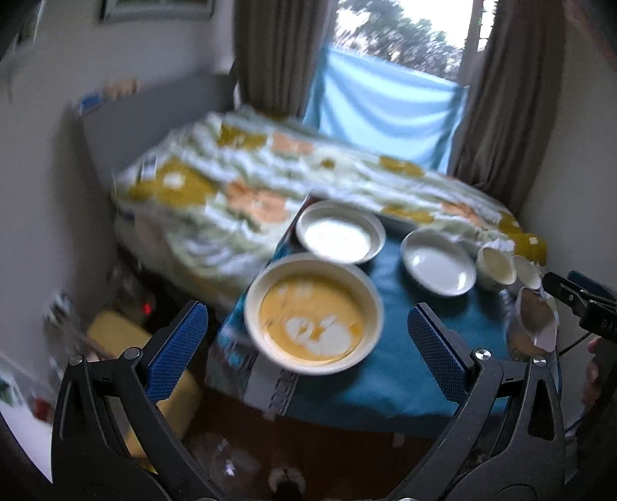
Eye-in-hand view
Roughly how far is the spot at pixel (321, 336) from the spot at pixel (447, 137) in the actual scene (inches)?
64.2
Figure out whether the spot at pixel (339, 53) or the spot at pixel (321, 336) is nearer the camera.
spot at pixel (321, 336)
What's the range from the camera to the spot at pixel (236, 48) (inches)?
44.3
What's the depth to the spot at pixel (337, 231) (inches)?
20.1
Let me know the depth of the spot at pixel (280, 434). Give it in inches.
26.3
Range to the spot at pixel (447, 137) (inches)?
53.3
